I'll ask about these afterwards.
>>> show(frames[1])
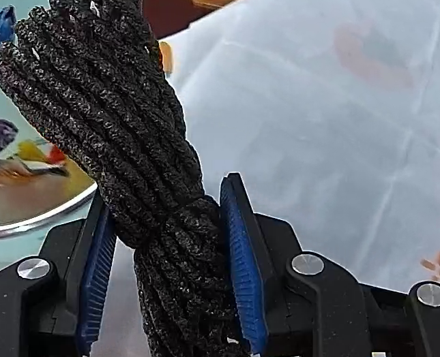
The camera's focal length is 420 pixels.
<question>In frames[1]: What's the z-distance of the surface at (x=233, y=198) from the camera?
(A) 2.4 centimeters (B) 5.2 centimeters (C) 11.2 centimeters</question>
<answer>(C) 11.2 centimeters</answer>
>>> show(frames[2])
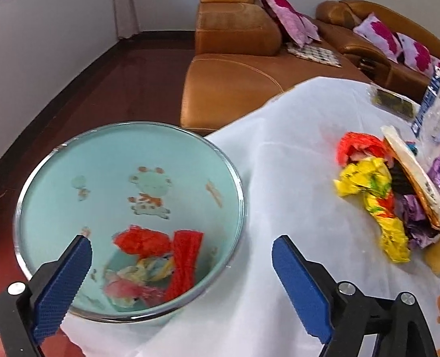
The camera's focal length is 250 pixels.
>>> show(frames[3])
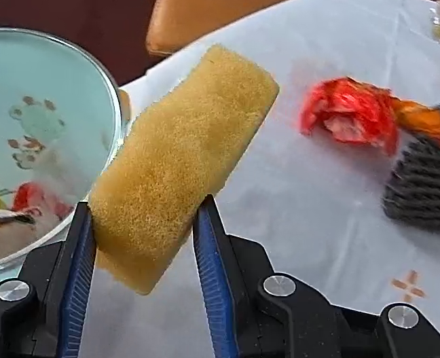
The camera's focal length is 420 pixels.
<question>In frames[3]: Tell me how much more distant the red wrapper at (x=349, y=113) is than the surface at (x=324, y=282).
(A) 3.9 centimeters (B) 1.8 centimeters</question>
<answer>(A) 3.9 centimeters</answer>
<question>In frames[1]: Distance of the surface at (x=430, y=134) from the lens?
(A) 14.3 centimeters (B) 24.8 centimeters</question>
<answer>(B) 24.8 centimeters</answer>
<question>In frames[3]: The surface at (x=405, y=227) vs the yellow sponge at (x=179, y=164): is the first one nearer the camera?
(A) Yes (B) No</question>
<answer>(B) No</answer>
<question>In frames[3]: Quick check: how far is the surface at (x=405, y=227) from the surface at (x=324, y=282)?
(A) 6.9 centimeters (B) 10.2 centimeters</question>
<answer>(A) 6.9 centimeters</answer>
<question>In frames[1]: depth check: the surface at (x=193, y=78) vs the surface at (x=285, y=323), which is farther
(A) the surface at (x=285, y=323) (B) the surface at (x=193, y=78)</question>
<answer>(B) the surface at (x=193, y=78)</answer>
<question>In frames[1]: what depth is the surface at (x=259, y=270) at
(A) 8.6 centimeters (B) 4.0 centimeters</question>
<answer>(A) 8.6 centimeters</answer>
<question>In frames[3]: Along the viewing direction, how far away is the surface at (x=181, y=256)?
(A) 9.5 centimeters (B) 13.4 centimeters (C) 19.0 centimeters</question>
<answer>(C) 19.0 centimeters</answer>
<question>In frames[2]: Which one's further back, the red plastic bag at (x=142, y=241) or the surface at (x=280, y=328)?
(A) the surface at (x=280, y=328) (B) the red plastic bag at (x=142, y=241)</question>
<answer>(B) the red plastic bag at (x=142, y=241)</answer>
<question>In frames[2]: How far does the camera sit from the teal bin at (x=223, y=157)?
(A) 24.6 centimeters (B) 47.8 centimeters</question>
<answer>(A) 24.6 centimeters</answer>
